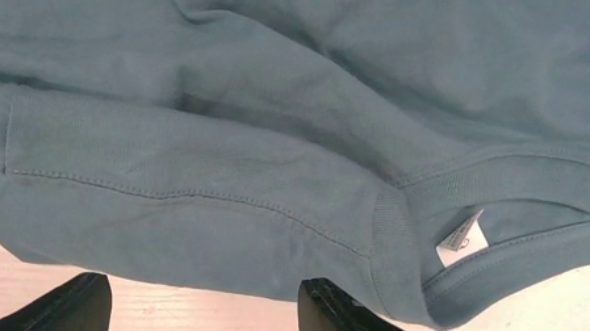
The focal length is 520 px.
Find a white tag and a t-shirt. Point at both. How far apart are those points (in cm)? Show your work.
White tag: at (467, 239), depth: about 26.2 cm
T-shirt: at (385, 100), depth: about 22.5 cm
Gap in the image plane: about 8.2 cm
Depth gap = 26.2 - 22.5 = 3.7 cm
Total distance = sqrt(gap in the image plane^2 + depth gap^2) = sqrt(8.2^2 + 3.7^2) = 9.0 cm
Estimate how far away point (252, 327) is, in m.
0.27
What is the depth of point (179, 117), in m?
0.20
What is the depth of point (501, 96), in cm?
23.3
